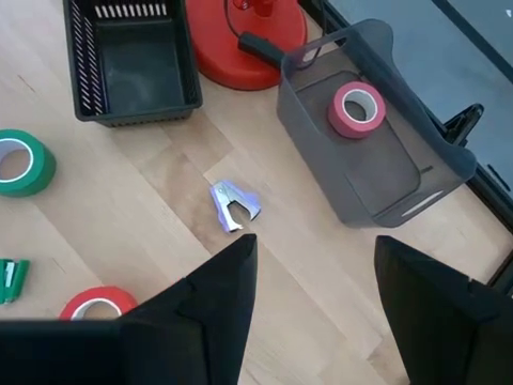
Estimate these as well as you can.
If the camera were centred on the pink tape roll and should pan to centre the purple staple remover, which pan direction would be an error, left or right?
Right.
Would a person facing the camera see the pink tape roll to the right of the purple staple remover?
No.
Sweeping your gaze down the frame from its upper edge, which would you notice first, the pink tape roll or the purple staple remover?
The pink tape roll.
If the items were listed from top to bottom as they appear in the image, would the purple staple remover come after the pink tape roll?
Yes.
